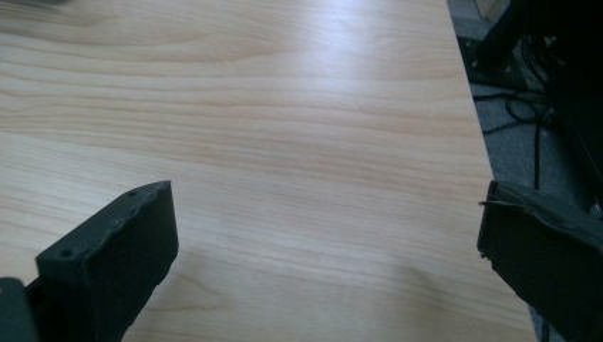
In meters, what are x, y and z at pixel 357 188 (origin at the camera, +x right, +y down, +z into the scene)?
(0.024, 0.008, 0.129)

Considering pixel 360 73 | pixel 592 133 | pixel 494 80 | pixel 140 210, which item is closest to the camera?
pixel 140 210

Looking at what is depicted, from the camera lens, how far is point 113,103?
13.9 centimetres

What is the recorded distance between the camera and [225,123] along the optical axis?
0.458 ft

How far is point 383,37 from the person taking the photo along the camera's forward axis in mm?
189

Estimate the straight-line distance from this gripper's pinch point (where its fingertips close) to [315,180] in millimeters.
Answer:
17

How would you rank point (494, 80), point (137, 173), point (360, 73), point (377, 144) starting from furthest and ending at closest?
point (494, 80), point (360, 73), point (377, 144), point (137, 173)

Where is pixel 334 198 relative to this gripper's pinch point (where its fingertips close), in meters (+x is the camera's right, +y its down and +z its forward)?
(0.005, 0.005, 0.013)

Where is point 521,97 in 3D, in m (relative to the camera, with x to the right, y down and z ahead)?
(0.904, -0.299, 1.259)

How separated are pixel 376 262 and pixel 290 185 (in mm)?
44

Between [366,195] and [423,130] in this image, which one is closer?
[366,195]

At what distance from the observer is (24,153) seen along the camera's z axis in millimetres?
121

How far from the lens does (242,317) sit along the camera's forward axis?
0.322ft

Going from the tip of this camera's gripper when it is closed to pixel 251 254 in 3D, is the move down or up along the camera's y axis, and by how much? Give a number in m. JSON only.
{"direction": "down", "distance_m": 0.023}

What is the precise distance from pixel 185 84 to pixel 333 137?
76mm

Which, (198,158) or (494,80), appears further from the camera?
(494,80)

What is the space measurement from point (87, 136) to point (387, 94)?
14.1 centimetres

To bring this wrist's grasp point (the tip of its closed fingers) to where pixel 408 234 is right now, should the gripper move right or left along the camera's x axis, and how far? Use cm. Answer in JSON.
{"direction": "right", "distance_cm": 3.3}

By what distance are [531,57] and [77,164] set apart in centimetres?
160.4

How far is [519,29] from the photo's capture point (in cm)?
121.9

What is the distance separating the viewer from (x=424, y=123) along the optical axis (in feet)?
0.502

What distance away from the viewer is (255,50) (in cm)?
16.9

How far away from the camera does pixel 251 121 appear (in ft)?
0.464

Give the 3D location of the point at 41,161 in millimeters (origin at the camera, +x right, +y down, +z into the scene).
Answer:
(-101, -3, 120)

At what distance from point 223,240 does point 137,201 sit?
4.5 centimetres

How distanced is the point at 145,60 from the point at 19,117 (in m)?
0.059
